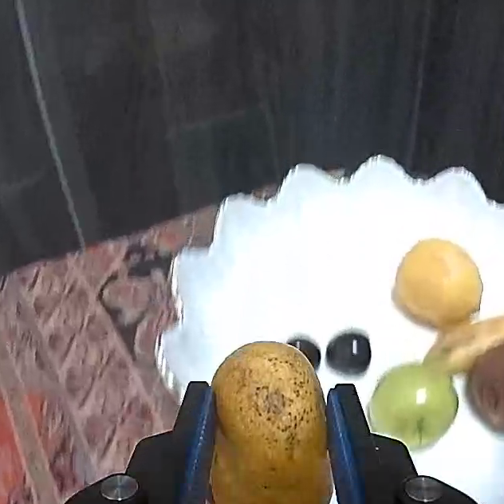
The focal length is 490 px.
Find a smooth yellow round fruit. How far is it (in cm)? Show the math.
Position in the image: (438, 283)
Endpoints: (428, 328), (450, 242)
Size in the image = √((450 - 428)² + (328 - 242)²) = 89 px
Real size ≈ 5.8 cm
Depth = focal length · real size / size in the image = 490 · 5.8 / 89 = 31.9 cm
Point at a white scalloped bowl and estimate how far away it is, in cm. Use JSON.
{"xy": [245, 242], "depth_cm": 32.4}
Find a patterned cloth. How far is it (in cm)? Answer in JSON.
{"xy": [21, 369], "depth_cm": 30.5}
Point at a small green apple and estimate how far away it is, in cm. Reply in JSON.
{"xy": [414, 403], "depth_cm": 23.9}
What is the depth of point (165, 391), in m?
0.297
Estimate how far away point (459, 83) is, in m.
0.518
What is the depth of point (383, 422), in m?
0.247
